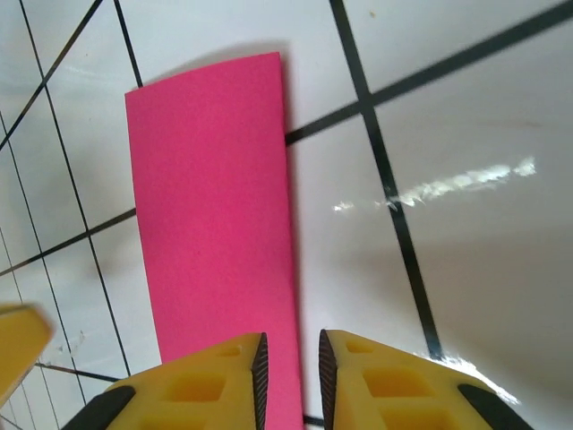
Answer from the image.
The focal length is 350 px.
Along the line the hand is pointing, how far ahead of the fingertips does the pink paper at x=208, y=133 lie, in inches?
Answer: 2.6 in
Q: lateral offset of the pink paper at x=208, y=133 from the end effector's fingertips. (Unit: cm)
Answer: 3.2 cm left
